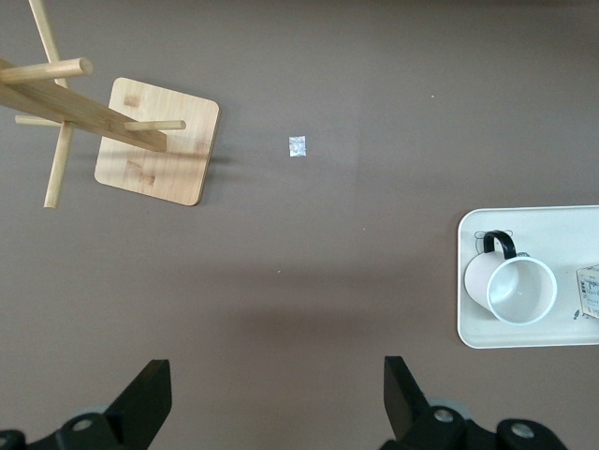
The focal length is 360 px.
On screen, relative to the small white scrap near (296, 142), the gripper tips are lower.
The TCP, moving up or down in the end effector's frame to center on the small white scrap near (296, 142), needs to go 157 millimetres up.
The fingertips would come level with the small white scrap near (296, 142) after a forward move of 399 millimetres.
